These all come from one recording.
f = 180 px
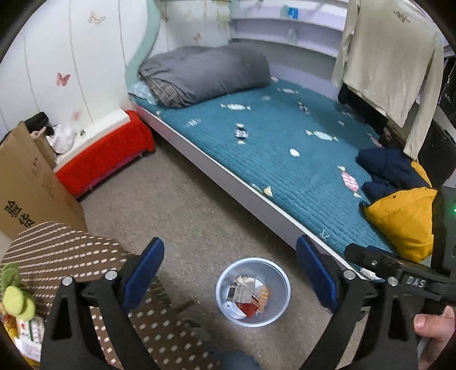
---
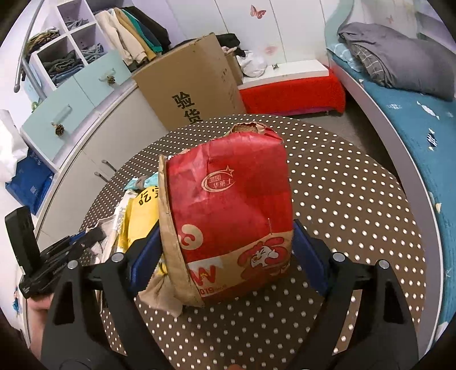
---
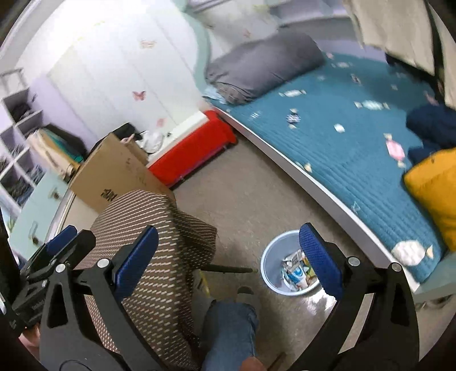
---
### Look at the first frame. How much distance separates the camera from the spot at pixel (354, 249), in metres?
0.126 meters

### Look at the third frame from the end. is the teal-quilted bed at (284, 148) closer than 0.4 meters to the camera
no

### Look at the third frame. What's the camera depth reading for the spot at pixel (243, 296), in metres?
0.685 meters

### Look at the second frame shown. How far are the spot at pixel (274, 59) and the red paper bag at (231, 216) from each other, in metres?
1.533 meters

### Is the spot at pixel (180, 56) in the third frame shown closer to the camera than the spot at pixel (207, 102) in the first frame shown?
no

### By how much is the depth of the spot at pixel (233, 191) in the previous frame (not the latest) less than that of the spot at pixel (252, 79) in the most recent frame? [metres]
0.924 meters

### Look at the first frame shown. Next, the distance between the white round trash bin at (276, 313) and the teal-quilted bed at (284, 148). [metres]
0.625 meters

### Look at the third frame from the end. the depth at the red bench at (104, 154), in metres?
0.996 meters

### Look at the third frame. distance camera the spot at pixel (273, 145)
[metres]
0.748 meters

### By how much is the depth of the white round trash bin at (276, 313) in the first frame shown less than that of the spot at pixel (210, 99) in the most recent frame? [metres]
1.084 meters

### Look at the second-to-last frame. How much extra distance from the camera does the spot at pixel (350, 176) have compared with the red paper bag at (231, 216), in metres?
0.068 meters

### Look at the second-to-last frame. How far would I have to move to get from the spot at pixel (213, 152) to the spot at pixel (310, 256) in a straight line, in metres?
0.075 meters

